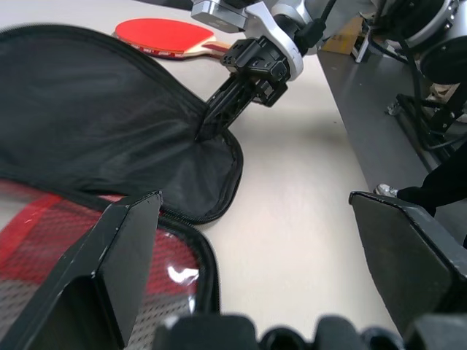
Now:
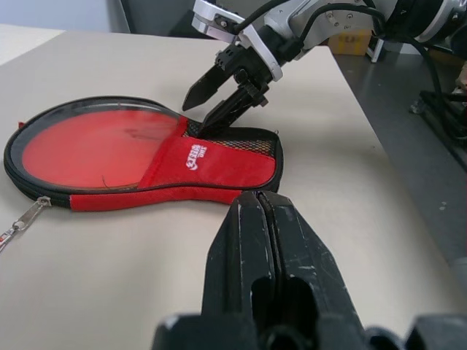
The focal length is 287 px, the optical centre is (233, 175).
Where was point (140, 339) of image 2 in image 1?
hidden
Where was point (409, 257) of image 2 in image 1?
[354, 222]
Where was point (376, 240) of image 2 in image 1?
[327, 206]
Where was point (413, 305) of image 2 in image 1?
[351, 260]
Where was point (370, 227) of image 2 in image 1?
[323, 195]
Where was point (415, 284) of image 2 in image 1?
[356, 244]
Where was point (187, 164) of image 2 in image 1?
moved
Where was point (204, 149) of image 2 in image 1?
moved
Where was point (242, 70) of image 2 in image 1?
moved
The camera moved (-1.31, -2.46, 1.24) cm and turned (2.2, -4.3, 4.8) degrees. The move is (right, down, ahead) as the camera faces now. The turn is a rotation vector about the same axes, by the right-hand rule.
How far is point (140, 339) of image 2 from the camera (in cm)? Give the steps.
Same point in image 1: hidden, so can't triangulate
Depth ~ 16.9 cm
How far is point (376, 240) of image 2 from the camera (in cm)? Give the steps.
Same point in image 1: (327, 206)
Lens distortion: small
With the camera's turn undone = (327, 206) rotated by (-2.2, 4.3, -4.8) degrees = (355, 209)
Parallax in y = 209 - 240 = -31 px
Pixels from centre = 209 - 175 = 34 px
Depth = (focal length * move down - pixels from centre * move ahead) / parallax = (287 * (-2.46) - 34 * 1.24) / (-31) = (-706.02 - 42.16) / (-31) = -748.18 / (-31) = 24.1 cm
